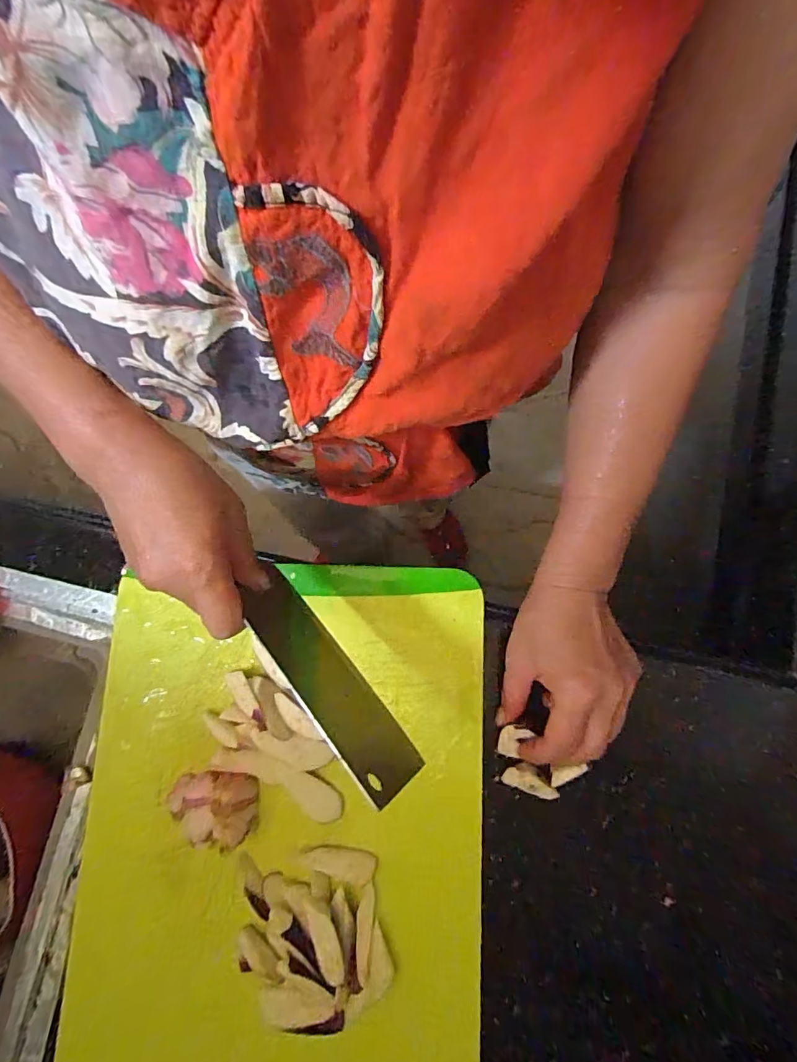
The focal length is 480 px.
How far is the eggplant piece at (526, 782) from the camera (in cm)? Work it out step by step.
Endpoints: (502, 773), (559, 796)
Actual size ~ 4.2 cm
Size in the image = sqrt((559 - 502)**2 + (796 - 773)**2) = 61 px
Distance = focal length * actual size / size in the image = 480 * 4.2 / 61 = 33.0 cm
